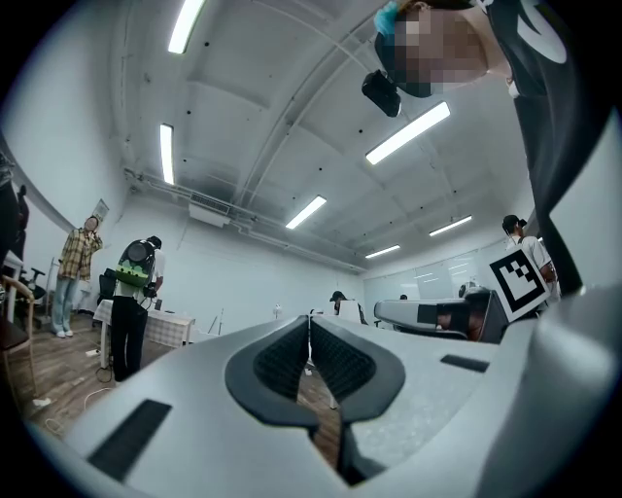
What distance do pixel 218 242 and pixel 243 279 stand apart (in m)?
1.139

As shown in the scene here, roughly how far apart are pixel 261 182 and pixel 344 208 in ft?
7.341

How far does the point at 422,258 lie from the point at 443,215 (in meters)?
1.600

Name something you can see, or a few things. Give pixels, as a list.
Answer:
- backpack person [134, 311]

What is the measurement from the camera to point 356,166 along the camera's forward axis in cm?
263.8

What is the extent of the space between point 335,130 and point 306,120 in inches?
19.92

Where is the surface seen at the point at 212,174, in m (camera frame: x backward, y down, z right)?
(-2.604, -1.523, -2.062)

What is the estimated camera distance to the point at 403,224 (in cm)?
415.3

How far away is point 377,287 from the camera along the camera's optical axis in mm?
5385

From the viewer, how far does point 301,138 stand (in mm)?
2174

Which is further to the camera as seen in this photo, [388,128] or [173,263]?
[173,263]

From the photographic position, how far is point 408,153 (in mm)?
2233

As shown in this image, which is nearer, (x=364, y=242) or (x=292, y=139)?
(x=292, y=139)

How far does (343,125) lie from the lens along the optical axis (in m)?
1.940

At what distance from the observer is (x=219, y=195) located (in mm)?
3226

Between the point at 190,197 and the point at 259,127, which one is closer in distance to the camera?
the point at 259,127

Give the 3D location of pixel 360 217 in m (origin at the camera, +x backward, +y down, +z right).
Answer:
(-4.234, -0.866, 1.526)

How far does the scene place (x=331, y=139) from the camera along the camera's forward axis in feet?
7.149
